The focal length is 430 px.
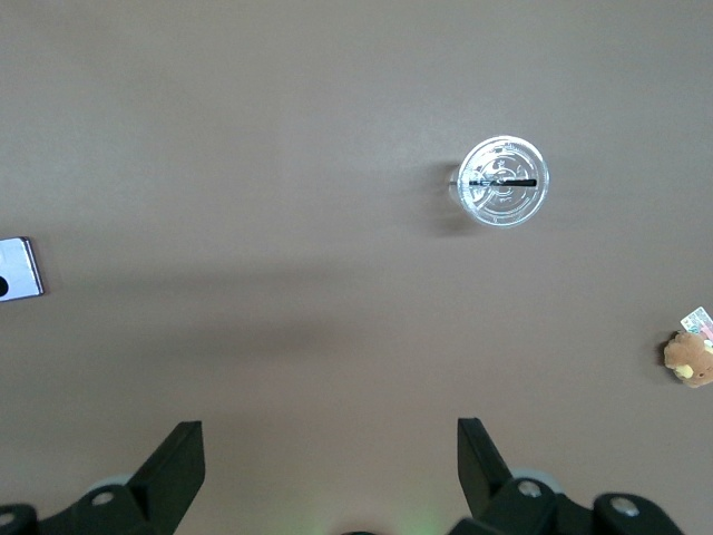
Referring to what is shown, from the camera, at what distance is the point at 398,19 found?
1.854ft

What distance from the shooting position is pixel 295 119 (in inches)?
23.13

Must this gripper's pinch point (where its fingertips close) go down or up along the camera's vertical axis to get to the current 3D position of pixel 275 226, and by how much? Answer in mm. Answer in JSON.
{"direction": "up", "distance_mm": 120}

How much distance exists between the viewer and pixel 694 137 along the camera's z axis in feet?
1.921

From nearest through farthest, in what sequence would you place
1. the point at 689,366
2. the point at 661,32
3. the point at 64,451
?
the point at 661,32 → the point at 689,366 → the point at 64,451

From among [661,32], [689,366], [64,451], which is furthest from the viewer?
[64,451]

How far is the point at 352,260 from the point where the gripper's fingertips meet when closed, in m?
0.461

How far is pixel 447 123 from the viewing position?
0.586 metres

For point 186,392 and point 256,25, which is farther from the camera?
point 186,392

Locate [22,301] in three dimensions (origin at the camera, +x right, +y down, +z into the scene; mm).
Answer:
(-498, 48, 632)

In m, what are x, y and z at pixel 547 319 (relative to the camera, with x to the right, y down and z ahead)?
(0.276, 0.073, 0.630)

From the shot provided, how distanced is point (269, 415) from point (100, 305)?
0.298 metres

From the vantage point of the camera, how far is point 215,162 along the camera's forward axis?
597 mm

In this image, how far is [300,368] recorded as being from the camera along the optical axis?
2.119 feet

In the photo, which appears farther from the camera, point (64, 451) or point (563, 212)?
point (64, 451)

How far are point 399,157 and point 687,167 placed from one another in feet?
1.315

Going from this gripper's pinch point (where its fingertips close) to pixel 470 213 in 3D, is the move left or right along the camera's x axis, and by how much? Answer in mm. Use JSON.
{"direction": "right", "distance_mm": 134}

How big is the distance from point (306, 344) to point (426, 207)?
0.264m

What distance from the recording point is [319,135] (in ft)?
1.938

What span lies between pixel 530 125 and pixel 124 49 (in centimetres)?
55.9

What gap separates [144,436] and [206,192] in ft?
1.290

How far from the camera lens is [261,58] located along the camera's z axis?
575mm

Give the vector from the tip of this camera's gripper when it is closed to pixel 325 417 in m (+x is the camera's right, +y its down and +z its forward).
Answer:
(-0.040, 0.167, 0.495)

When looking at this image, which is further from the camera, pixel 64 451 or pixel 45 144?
pixel 64 451

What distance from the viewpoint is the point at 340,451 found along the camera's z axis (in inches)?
26.29

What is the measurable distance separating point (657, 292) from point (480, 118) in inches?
14.25

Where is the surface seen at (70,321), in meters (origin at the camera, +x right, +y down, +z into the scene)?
(-0.430, 0.078, 0.637)
